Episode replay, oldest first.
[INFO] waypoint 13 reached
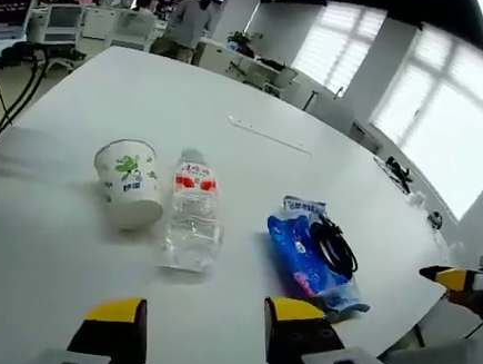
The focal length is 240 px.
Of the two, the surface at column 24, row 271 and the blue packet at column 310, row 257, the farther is the blue packet at column 310, row 257.
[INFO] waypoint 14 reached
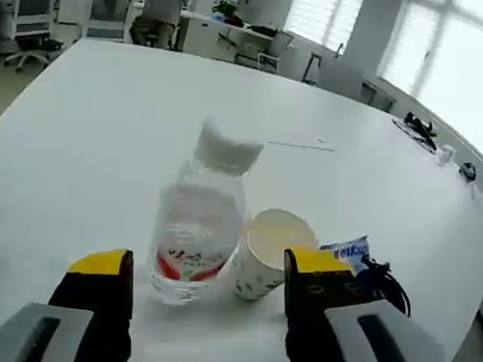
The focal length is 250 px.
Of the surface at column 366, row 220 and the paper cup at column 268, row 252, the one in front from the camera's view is the paper cup at column 268, row 252.
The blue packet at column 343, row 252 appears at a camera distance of 31.0cm.
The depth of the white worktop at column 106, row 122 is 37.5cm.
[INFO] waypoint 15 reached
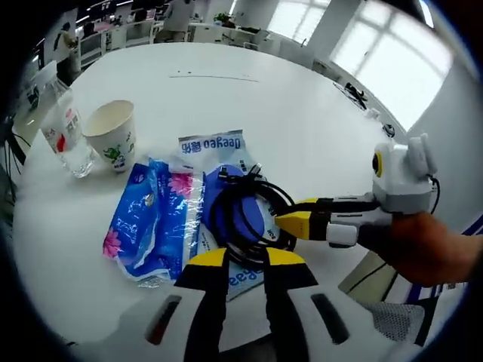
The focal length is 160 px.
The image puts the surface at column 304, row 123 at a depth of 38.7cm.
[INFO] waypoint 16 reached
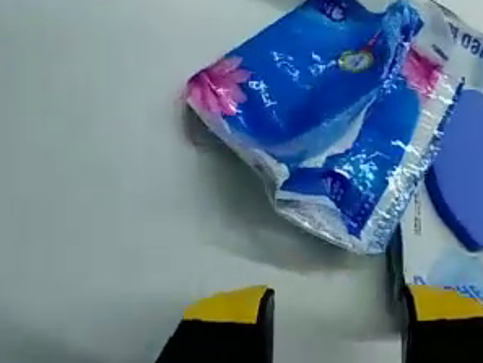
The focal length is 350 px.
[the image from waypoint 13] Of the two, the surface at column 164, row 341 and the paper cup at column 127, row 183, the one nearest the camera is the surface at column 164, row 341.
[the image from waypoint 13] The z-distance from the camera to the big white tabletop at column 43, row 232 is 16.6cm.
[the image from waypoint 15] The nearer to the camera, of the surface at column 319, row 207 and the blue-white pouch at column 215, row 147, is the surface at column 319, row 207.
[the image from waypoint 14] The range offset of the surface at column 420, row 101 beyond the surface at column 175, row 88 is 154.9cm.
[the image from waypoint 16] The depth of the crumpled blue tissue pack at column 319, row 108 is 15.1cm.
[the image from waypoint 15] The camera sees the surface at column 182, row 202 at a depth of 16.6cm.
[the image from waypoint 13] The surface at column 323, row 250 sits 31.8cm from the camera.
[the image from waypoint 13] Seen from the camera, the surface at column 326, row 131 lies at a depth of 118.4cm.
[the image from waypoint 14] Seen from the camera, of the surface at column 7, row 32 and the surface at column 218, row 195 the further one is the surface at column 7, row 32.
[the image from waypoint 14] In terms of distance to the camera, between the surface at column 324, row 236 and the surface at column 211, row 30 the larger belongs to the surface at column 211, row 30.
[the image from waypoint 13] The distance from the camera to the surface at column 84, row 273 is 16.5cm.
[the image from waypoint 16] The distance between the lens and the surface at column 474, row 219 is 16.6cm.
